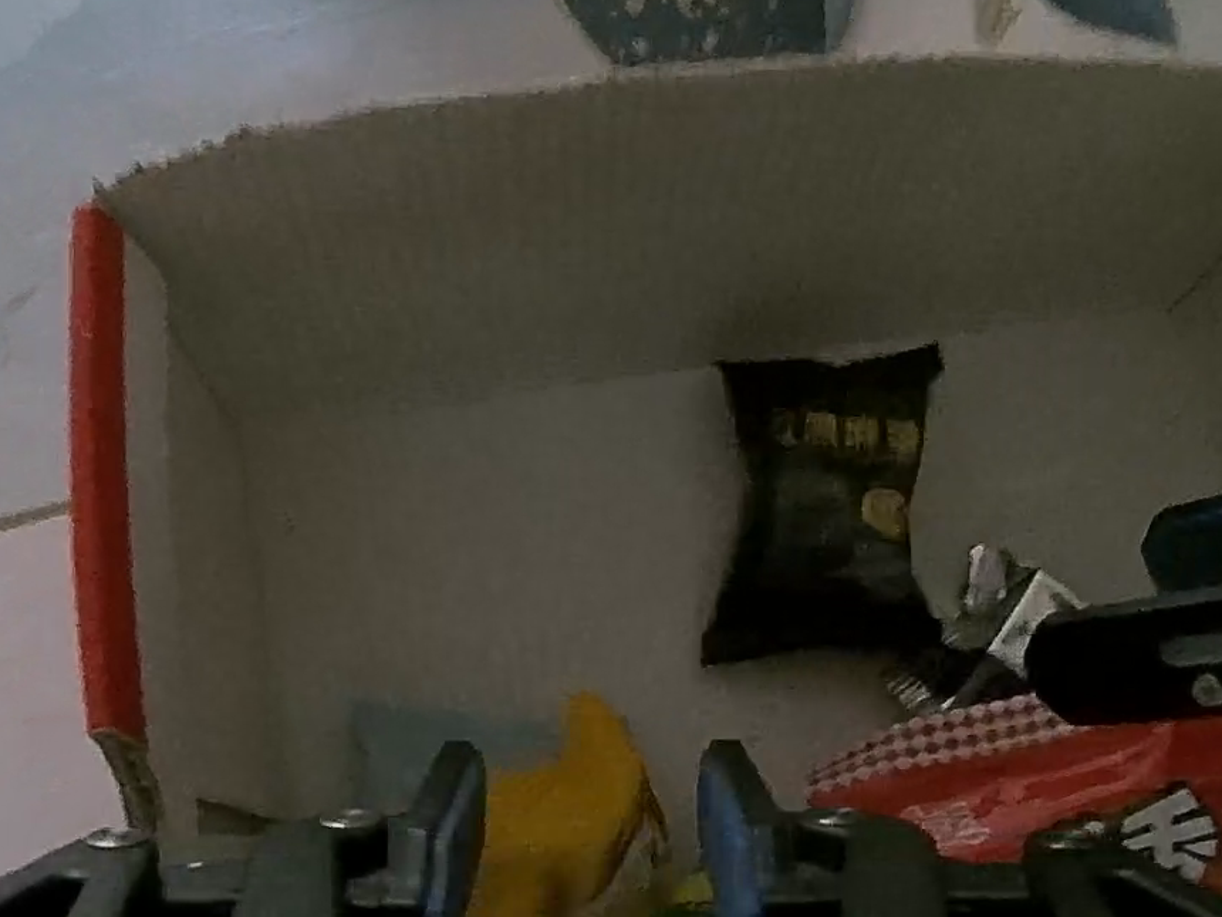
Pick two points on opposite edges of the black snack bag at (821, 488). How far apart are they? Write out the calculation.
Physical size ≈ 6.8 cm
Opposite edges: (820, 652), (822, 362)
Size in the image = √((822 − 820)² + (652 − 362)²) = 290 px
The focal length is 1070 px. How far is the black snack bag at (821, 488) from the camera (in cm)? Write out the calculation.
Depth = focal length × physical size / size in the image = 1070 × 6.8 / 290 = 25.1 cm
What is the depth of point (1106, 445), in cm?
27.4
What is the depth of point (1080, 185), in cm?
22.3
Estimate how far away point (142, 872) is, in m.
0.088
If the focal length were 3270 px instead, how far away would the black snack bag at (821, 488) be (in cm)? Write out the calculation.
Depth = focal length × physical size / size in the image = 3270 × 6.8 / 290 = 76.7 cm
